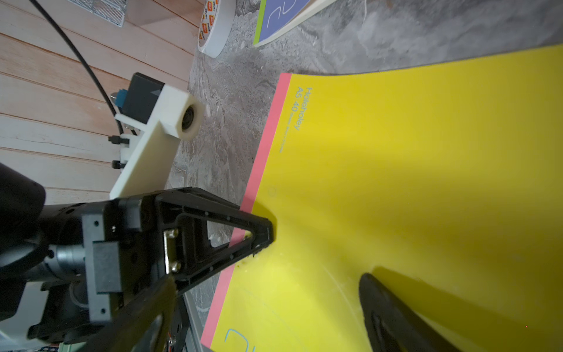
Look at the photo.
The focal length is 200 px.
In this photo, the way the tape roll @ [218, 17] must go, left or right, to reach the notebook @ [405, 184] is right.
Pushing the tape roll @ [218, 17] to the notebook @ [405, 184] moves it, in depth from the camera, closer
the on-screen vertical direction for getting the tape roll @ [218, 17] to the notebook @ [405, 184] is down
